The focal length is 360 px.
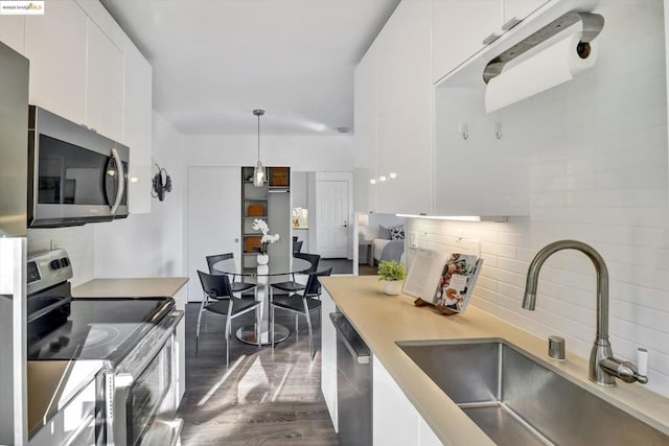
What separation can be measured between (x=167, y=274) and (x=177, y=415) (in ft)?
8.19

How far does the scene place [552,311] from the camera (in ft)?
4.20

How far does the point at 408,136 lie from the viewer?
5.49 ft

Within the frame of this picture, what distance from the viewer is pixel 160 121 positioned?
4.15m

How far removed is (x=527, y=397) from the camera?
121 centimetres

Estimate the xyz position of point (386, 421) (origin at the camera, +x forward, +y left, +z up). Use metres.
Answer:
(1.12, -0.16, -0.61)

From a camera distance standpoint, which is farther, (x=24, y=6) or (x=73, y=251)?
(x=73, y=251)

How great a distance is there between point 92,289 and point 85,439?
1359mm

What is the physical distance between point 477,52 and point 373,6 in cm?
98

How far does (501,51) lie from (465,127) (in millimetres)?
371

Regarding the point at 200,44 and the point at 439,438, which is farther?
the point at 200,44

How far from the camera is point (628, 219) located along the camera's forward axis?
101 centimetres

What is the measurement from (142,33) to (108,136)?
727 mm

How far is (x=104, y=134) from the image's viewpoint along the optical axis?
188 cm

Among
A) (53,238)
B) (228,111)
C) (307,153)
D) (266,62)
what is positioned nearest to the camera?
(53,238)

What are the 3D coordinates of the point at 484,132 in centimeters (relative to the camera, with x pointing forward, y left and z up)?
(151, -62, 38)

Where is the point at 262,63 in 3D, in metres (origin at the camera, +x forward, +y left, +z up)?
(2.62, 0.51, 1.15)

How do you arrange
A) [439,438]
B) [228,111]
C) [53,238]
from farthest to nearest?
1. [228,111]
2. [53,238]
3. [439,438]

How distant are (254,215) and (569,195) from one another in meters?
4.83

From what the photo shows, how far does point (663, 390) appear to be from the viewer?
92 cm

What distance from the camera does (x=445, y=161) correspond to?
1.45 meters

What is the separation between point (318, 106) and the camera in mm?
3719

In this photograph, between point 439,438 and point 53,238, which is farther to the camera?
point 53,238
